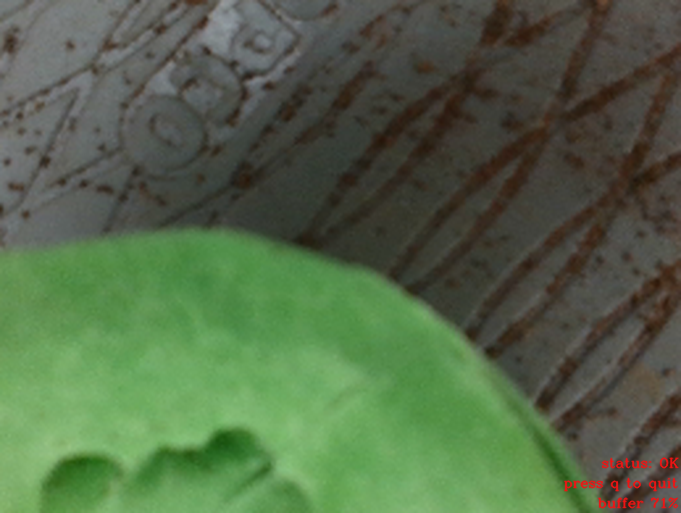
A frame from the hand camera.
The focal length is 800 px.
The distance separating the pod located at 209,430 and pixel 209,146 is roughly 4.5 centimetres.
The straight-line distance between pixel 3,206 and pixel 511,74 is 5.6 centimetres.
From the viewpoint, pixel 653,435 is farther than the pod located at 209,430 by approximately 3.5 centimetres.
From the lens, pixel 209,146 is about 8.6 centimetres away.
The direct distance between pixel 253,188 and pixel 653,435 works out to 4.8 centimetres.
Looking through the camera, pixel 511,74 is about 8.6 centimetres away.
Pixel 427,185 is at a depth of 8.5 centimetres.
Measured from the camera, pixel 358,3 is 8.7 centimetres away.
